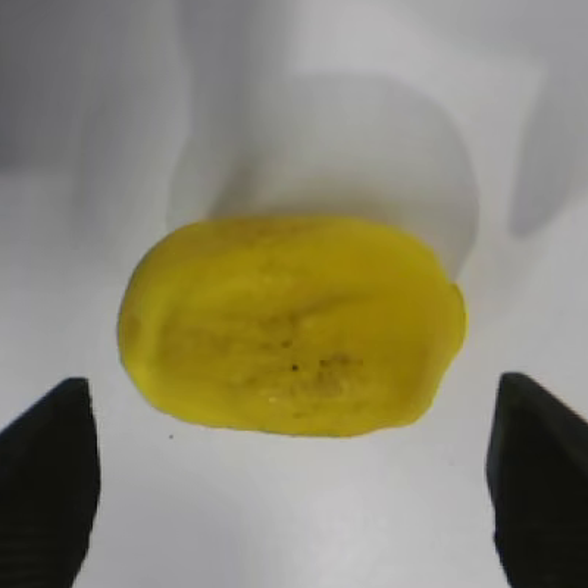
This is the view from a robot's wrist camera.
Question: Tell me the up/down offset of the lemon @ (293,322) relative to the end effector's line of sight in the wrist image. Roughly is fine.
Answer: Up: 14 millimetres.

Question: The gripper needs to line up with the lemon @ (293,322); what side-to-side move does that take? Roughly is fine.
Answer: Right: 1 millimetre.

Question: how much further forward from the fingertips to the lemon @ (293,322)
Roughly is fine.
Answer: 11 millimetres.

